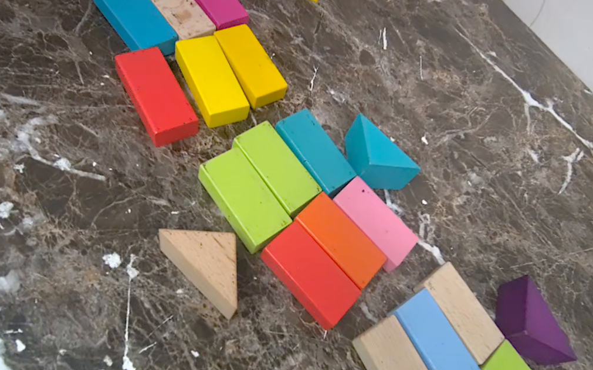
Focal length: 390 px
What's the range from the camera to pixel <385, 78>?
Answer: Approx. 358 millimetres.
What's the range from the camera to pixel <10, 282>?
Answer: Approx. 200 millimetres.
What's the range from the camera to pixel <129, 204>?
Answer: Approx. 238 millimetres.
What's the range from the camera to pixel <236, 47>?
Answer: Approx. 304 millimetres.
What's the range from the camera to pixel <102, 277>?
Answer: Approx. 214 millimetres.
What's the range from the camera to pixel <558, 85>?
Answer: Approx. 435 millimetres.
